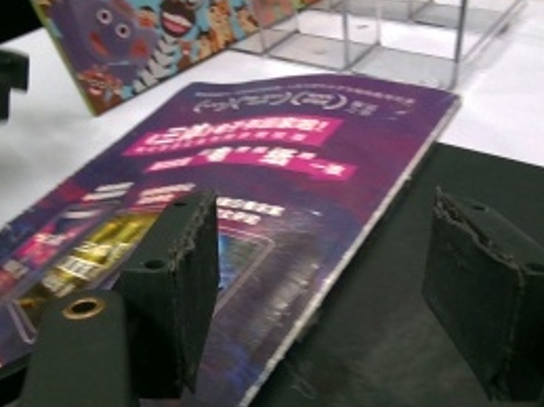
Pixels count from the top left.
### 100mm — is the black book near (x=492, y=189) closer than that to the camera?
No.

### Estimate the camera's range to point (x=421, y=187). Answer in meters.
It's 0.179m away.

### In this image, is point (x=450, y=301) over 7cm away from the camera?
Yes.

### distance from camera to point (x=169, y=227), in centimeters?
The camera is 8.6cm from point (x=169, y=227).

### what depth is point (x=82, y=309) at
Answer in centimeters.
About 6.9cm.

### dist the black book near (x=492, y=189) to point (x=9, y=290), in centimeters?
Estimated: 19.9cm.

